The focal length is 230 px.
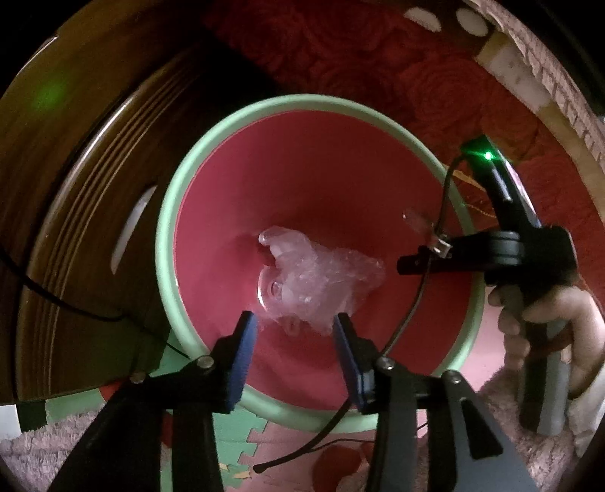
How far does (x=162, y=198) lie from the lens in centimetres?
22.3

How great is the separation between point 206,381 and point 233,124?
16.9 cm

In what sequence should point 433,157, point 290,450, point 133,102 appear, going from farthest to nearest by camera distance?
point 290,450 → point 433,157 → point 133,102

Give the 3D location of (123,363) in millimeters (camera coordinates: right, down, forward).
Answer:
(-219, 135, 217)

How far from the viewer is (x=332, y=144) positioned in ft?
0.663

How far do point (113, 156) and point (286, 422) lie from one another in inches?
8.90

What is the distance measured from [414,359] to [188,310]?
0.532 feet

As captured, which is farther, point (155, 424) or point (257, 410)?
point (257, 410)

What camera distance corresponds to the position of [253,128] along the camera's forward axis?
0.555 ft

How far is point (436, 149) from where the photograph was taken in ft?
0.720

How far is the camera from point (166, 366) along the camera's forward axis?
0.329 metres

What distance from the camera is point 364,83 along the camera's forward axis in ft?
0.589

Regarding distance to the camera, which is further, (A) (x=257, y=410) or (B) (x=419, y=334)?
(B) (x=419, y=334)

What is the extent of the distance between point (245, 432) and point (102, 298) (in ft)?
1.028

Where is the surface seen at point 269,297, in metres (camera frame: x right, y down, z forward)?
(-0.029, 0.048, 0.283)

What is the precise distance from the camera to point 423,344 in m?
0.150

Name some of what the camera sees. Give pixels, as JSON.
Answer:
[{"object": "dark brown wooden furniture panel", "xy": [76, 211]}]

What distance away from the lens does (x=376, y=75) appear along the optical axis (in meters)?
0.166
